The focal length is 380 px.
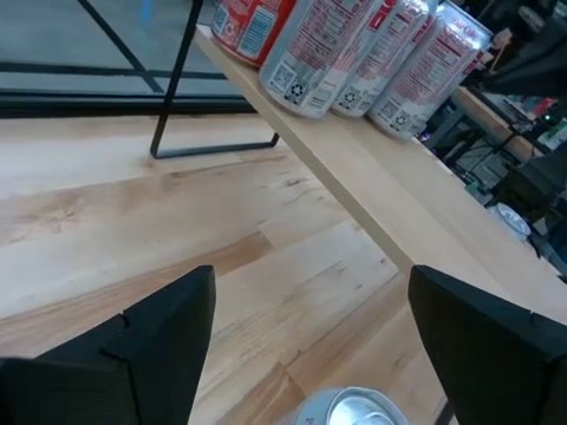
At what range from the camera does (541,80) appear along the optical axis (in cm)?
37.6

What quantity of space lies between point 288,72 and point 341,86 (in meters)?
0.04

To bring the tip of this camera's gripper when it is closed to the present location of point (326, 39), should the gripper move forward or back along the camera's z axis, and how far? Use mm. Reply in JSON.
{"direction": "forward", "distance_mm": 154}

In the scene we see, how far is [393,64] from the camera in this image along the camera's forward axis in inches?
11.70

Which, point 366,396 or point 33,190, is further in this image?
point 33,190

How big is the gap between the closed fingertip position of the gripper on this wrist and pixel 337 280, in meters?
0.34

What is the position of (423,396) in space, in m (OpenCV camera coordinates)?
(0.140, 0.184, 0.382)

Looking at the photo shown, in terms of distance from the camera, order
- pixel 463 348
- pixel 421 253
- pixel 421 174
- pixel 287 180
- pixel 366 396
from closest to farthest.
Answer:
pixel 463 348
pixel 366 396
pixel 421 253
pixel 421 174
pixel 287 180

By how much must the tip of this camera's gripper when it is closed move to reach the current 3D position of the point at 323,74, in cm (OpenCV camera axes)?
(2.0, -11.9, 16.8)

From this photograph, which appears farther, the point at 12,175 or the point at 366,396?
the point at 12,175

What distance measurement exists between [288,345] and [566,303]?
24.3 cm

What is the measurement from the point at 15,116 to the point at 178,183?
0.551 ft

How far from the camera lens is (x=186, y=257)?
354 mm

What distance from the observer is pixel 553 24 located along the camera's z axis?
0.36 m

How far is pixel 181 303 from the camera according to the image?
0.08m

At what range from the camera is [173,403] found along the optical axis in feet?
0.25

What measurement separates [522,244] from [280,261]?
0.24 m

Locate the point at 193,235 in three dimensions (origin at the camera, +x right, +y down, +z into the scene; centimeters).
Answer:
(-8.9, 2.3, 37.6)

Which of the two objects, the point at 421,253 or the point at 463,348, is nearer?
the point at 463,348

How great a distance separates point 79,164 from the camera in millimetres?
367

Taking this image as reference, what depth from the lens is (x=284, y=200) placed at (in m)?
0.49

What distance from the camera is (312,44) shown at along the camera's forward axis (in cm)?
26.7

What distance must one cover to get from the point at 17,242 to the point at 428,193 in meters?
0.34

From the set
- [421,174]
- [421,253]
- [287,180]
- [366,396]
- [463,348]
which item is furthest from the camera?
[287,180]

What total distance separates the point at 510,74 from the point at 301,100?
9.35 inches

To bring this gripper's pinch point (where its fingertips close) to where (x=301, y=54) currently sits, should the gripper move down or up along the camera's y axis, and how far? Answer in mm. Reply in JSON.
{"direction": "up", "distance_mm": 131}

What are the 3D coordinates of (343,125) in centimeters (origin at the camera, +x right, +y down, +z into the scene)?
(5.4, -7.8, 34.6)
